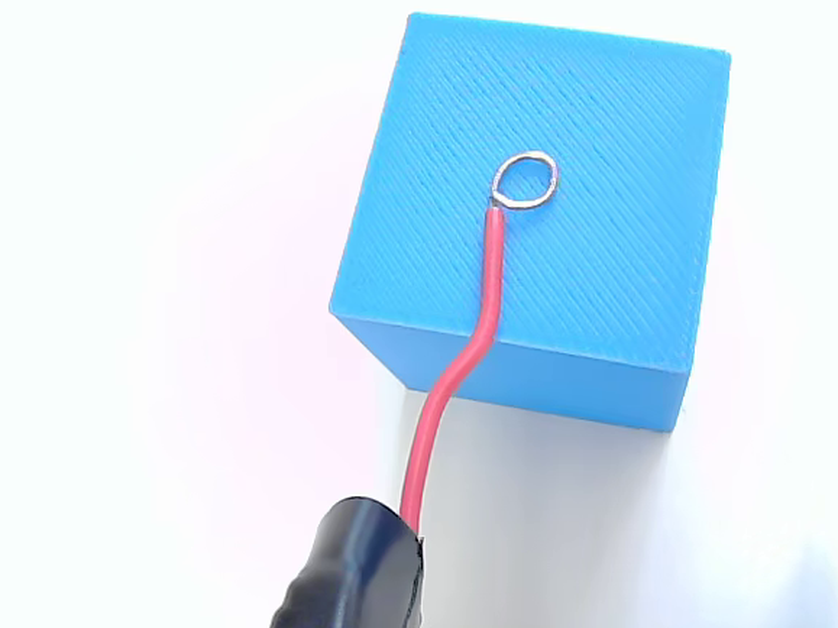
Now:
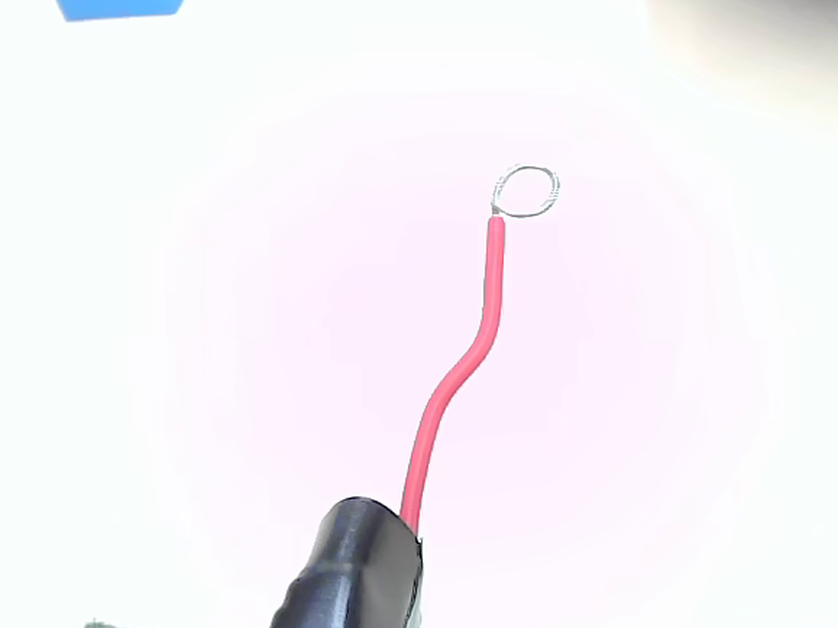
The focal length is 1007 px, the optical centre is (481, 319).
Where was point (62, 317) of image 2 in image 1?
out of view
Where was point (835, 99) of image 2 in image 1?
out of view
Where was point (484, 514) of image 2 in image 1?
out of view
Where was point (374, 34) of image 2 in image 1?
out of view
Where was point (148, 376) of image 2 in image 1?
out of view
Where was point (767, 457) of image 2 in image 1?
out of view
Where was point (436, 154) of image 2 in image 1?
out of view
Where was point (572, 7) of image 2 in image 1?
out of view
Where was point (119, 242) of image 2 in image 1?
out of view
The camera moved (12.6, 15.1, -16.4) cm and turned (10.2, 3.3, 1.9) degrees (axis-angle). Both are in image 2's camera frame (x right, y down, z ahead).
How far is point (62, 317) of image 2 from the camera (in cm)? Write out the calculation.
In image 1: out of view, so can't triangulate
Depth by eye ≈ 27.5 cm
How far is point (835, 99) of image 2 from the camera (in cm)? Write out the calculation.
In image 1: out of view, so can't triangulate
Depth by eye ≈ 28.6 cm
